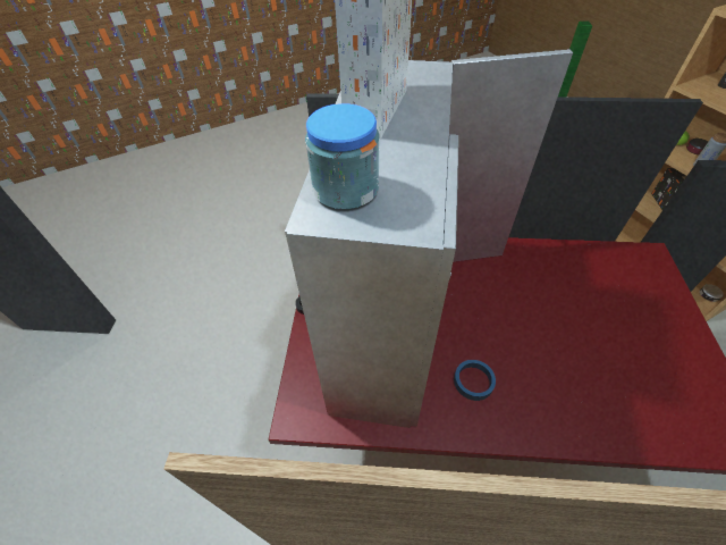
I need to know which is nearer the camera, the spot at pixel x=477, y=256 or the jar at x=343, y=156.
jar at x=343, y=156

distance from camera to the spot at pixel x=638, y=169, in feet? No need to be exact. Leave out the unit.
4

What's nearer the camera in this picture, the spot at pixel x=402, y=458 or the spot at pixel x=263, y=338?
spot at pixel x=402, y=458

Between the spot at pixel x=351, y=459 and the spot at pixel x=327, y=330, which is further from where the shot was taken?
spot at pixel x=351, y=459

Say the depth of the spot at pixel x=482, y=229. [feet] No need to be exact. Leave out the unit.
4

Tell me how far it is between the jar at x=343, y=156 and the spot at pixel x=263, y=338. [feet] No need to be exact. Leave out the unit.
5

